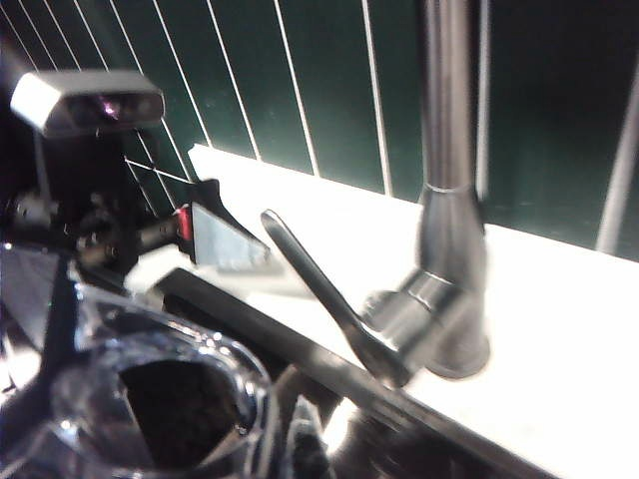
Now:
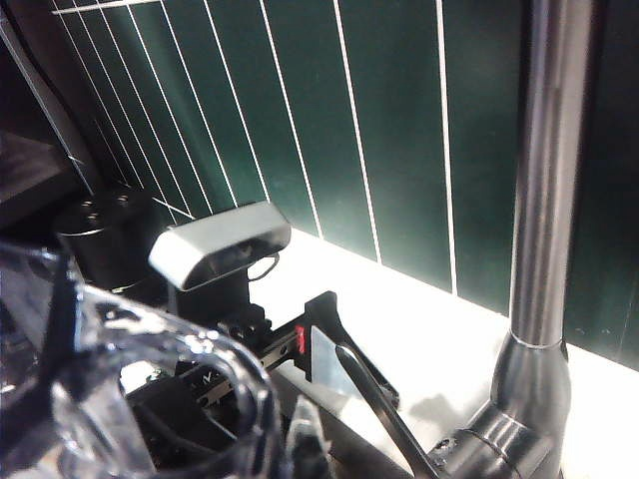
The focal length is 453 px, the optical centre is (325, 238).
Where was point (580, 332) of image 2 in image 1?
[501, 209]
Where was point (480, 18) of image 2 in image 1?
out of view
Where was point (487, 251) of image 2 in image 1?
[415, 139]
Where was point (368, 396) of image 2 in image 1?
[295, 262]
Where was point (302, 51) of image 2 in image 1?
out of view
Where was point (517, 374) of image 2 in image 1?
[435, 226]
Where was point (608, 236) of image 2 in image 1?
[520, 99]
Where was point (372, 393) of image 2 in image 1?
[299, 258]
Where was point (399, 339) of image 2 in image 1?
[340, 251]
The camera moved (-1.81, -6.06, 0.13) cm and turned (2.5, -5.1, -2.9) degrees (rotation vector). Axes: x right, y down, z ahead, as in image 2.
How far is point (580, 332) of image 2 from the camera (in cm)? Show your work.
Same point in image 1: (501, 209)
Lens distortion: small
Without the rotation = (501, 209) rotated by (-2.5, 5.1, 2.9) degrees = (550, 238)
Parallax in y = 238 - 332 = -94 px
Pixels from centre = 238 - 238 = 0 px
Depth = (focal length · move down - pixels from centre · move ahead) / parallax = (453 · (-6.06) - 0 · 0.13) / (-94) = (-2745.18 - 0) / (-94) = -2745.18 / (-94) = 29.2 cm
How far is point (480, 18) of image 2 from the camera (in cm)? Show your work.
Same point in image 1: out of view, so can't triangulate
Depth ≈ 23.7 cm
